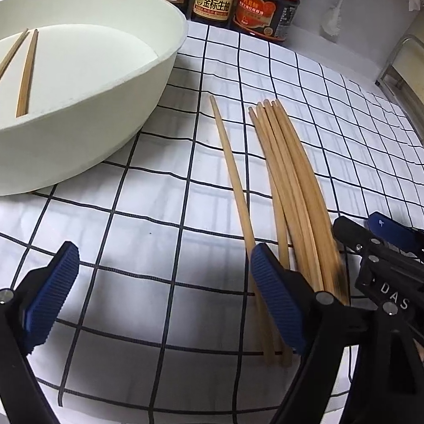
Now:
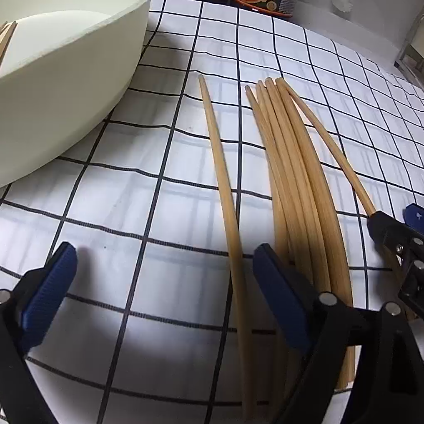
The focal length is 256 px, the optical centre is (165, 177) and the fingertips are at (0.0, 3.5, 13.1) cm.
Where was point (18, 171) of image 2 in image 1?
[66, 174]
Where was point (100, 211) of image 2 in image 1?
[143, 205]
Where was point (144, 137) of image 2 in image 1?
[173, 147]
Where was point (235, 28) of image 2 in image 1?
[237, 52]
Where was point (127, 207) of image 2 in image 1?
[165, 202]
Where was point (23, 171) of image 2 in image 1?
[71, 173]
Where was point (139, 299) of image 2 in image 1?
[181, 272]
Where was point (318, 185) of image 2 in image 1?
[308, 190]
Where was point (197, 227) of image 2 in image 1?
[219, 217]
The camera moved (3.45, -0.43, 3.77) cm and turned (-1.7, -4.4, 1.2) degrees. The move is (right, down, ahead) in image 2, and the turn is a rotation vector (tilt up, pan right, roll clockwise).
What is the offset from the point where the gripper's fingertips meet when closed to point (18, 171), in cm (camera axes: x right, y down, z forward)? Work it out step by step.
In image 1: (66, 174)
Lens distortion: too large to triangulate
Depth by eye: about 12.5 cm
Right of the camera: about -8.1 cm
Down from the camera: about -0.3 cm
Offset = (right, down, depth) - fingertips = (-8.1, -0.3, 12.5) - (0.0, 3.5, 13.1) = (-8.1, -3.8, -0.6) cm
Between the fingers? no
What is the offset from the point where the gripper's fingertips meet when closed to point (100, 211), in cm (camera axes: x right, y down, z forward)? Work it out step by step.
In image 1: (143, 205)
Lens distortion: small
Corrected for the turn = (143, 205) rotated by (1.7, 4.4, -1.2) degrees = (163, 197)
Shift in x = 163 - 100 = 63 px
Pixels from centre = 163 - 165 = -2 px
Depth = (focal length * move right - pixels from centre * move ahead) / shift = (256 * 3.45 - (-2) * 3.77) / 63 = (883.2 - (-7.54)) / 63 = 890.74 / 63 = 14.1 cm
Right of the camera = (x - centre x) * depth / focal length = (100 - 165) * 14.1 / 256 = -3.6 cm
Down from the camera = (y - centre y) * depth / focal length = (211 - 177) * 14.1 / 256 = 1.9 cm
Offset = (right, down, depth) - fingertips = (-3.6, 1.9, 14.1) - (0.0, 3.5, 13.1) = (-3.6, -1.6, 1.0) cm
Between the fingers? maybe
